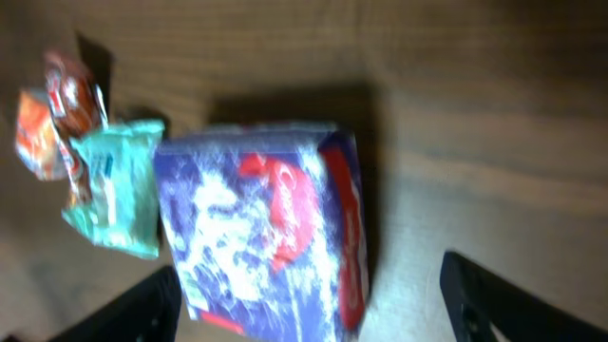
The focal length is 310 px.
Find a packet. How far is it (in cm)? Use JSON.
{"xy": [115, 219], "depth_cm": 24.4}
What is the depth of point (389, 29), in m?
0.16
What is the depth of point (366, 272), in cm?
18.8
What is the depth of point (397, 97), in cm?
16.9
